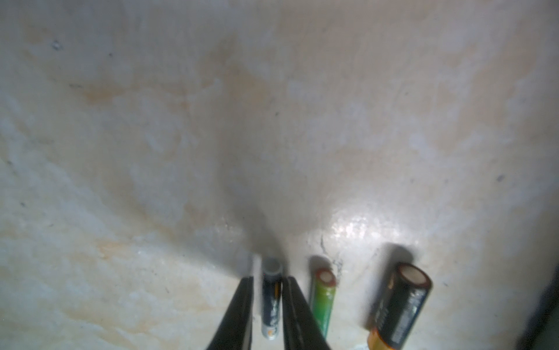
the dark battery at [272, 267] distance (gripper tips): 1.2 cm
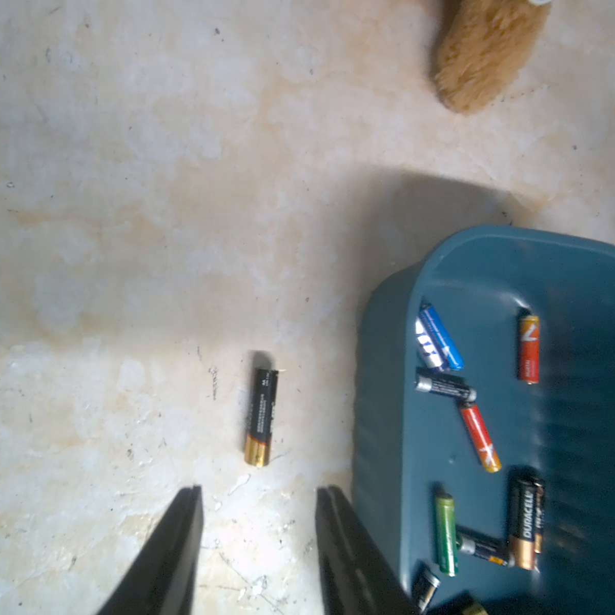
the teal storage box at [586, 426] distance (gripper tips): 23.8 cm
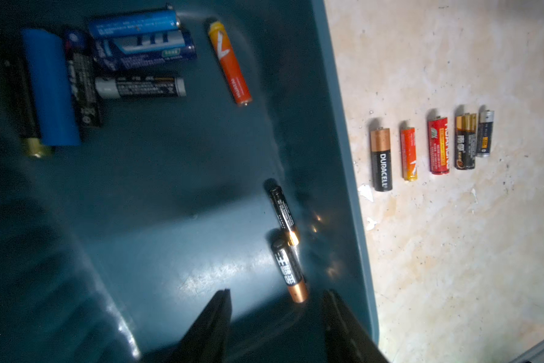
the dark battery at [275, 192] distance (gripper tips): 6.8 cm
